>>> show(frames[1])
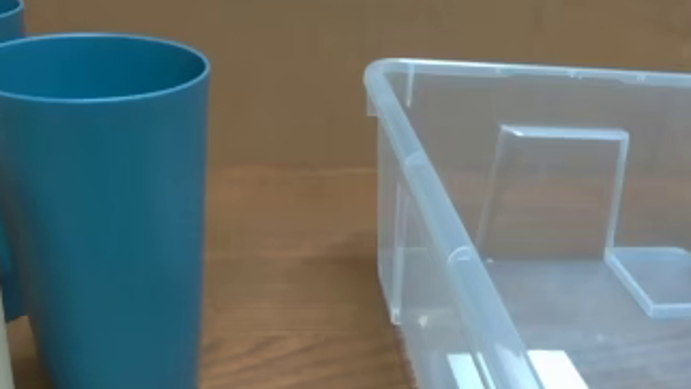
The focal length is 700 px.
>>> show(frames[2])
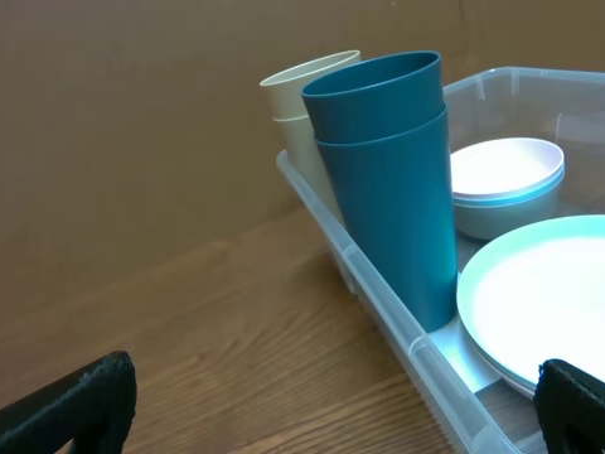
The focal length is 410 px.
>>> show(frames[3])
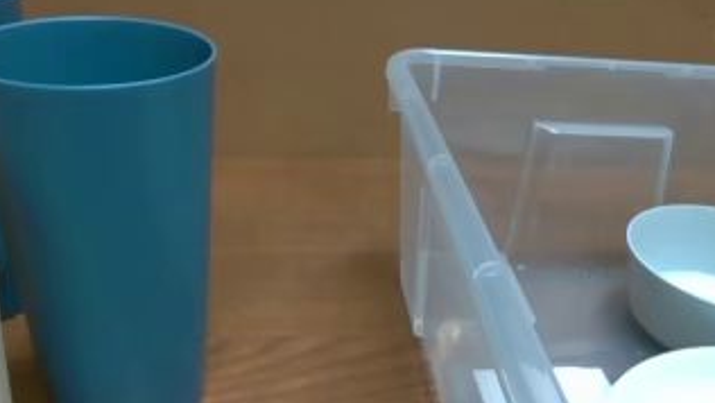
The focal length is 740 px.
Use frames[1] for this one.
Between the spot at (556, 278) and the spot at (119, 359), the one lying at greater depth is the spot at (556, 278).
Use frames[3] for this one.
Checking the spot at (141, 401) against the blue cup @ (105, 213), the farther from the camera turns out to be the spot at (141, 401).
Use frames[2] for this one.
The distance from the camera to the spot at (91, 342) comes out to 497 mm.
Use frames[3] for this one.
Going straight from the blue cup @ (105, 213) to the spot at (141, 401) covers 96 mm.
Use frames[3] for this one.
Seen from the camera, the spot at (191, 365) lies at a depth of 330 mm.
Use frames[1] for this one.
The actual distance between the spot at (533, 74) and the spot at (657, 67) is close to 251 mm.
